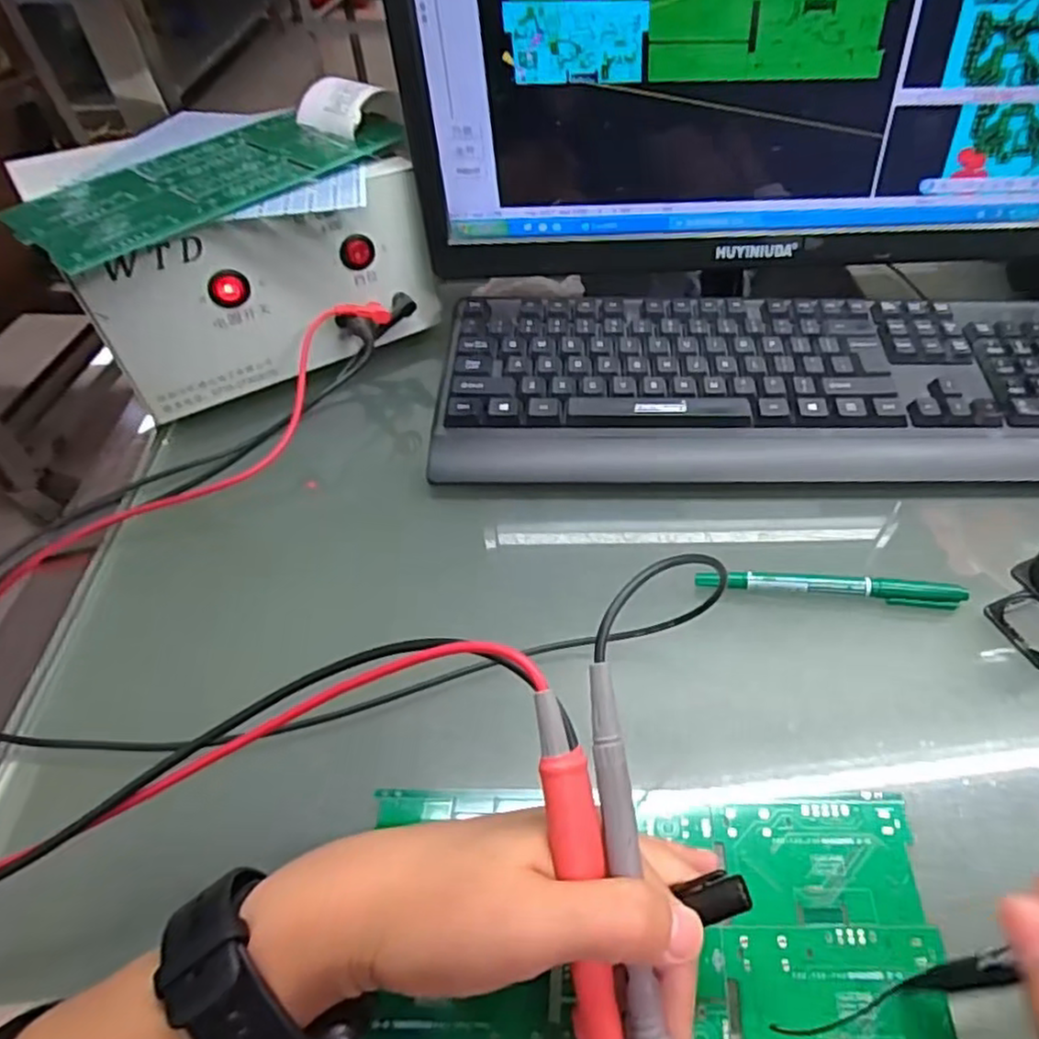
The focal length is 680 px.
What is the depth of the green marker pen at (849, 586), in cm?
36.3
